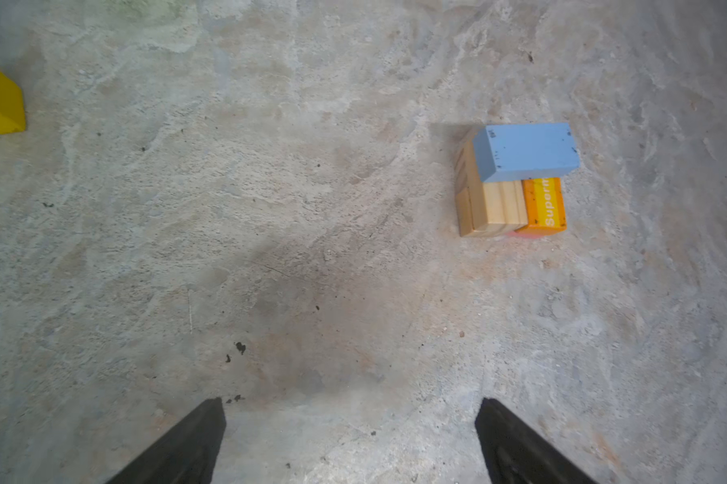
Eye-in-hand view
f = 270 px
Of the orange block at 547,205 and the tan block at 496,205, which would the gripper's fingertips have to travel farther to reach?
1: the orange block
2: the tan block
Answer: 1
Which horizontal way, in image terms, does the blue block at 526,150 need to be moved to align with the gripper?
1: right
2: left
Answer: 2
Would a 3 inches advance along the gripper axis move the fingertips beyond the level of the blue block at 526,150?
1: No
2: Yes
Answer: 1
